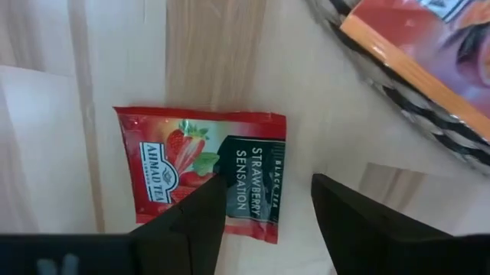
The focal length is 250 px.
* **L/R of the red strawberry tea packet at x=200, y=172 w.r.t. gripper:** left
